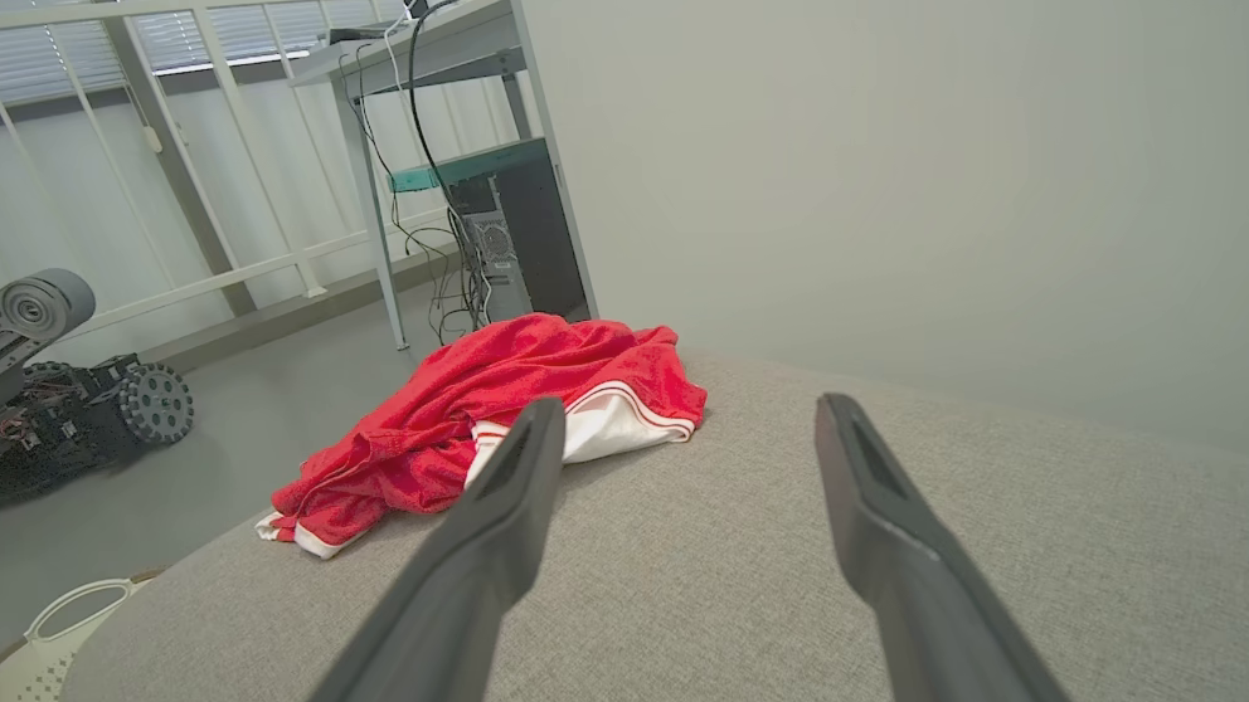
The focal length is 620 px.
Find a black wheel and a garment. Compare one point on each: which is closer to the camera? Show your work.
Black wheel: pixel (154, 395), depth ≈ 143.8 cm
Garment: pixel (416, 449), depth ≈ 37.6 cm
Depths: 37.6 < 143.8
Closer to the camera: garment
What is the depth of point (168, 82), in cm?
182.6
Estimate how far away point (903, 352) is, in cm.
70.6
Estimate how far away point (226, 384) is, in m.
1.84
